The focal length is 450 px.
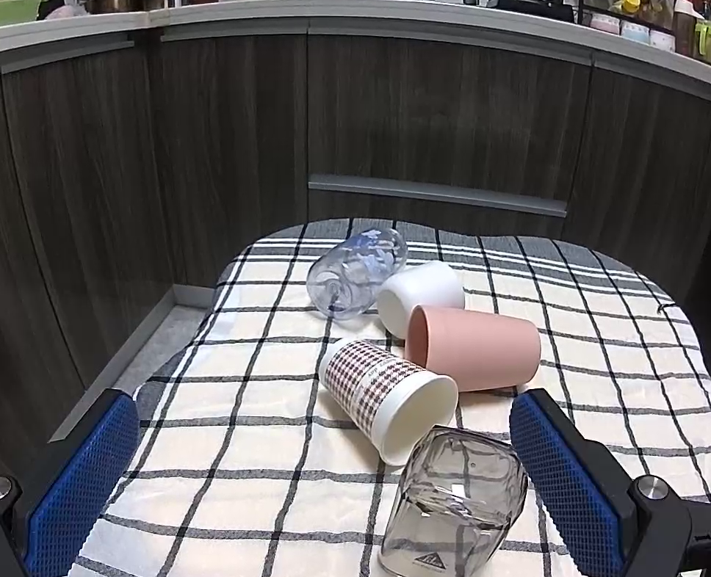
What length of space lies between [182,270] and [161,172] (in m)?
0.279

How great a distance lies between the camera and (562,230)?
956mm

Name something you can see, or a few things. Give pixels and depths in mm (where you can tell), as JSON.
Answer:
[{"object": "pink cup", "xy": [473, 347], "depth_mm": 345}, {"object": "clear glass", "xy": [355, 270]}, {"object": "checked cloth", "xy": [256, 501], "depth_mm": 277}, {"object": "white cup", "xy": [421, 292], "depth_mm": 408}, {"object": "smoky grey glass", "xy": [451, 509]}, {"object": "houndstooth paper cup", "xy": [388, 398], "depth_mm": 289}]

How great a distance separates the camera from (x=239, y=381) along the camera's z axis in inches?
14.79

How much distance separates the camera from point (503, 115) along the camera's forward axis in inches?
33.29

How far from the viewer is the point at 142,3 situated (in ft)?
3.708

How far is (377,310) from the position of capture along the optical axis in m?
0.474

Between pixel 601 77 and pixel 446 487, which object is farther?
pixel 601 77

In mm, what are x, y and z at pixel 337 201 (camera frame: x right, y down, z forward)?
(-39, -194, 996)

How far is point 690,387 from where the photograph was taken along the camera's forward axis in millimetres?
375

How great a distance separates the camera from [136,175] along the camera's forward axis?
92.6 cm

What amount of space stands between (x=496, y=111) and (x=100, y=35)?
817 mm

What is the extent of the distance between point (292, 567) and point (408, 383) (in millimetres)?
142

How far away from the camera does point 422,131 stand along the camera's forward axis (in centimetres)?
89.0

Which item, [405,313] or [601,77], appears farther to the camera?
[601,77]

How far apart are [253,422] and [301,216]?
2.454 ft

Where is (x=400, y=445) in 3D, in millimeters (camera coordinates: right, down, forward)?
(33, 111, 305)

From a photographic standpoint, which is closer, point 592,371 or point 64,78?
point 592,371
